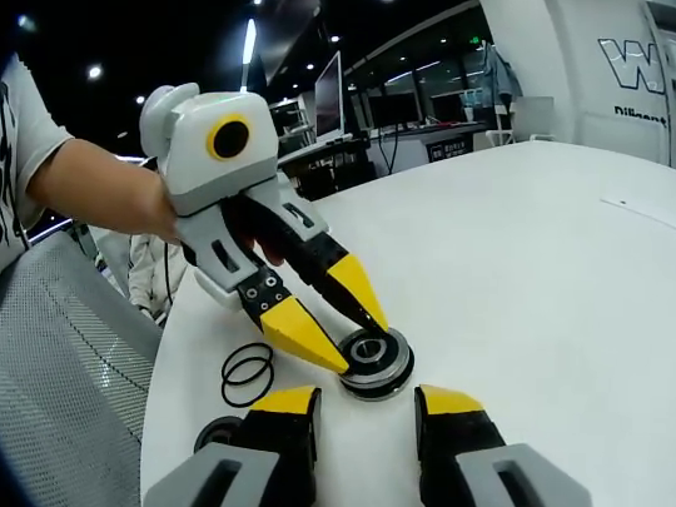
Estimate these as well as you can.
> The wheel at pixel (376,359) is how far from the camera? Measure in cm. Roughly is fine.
The wheel at pixel (376,359) appears at a camera distance of 13 centimeters.
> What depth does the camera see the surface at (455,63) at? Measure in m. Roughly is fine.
The surface at (455,63) is at a depth of 2.75 meters.
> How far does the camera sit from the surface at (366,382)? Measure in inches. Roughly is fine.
Along the camera's viewing axis, the surface at (366,382) is 5 inches out.
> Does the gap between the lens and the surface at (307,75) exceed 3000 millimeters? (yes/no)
Yes.
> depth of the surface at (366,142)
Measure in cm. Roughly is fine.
In camera coordinates, the surface at (366,142) has a depth of 75 centimeters.
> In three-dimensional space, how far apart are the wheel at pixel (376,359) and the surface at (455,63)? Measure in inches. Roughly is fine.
Measured point to point, the wheel at pixel (376,359) and the surface at (455,63) are 162 inches apart.
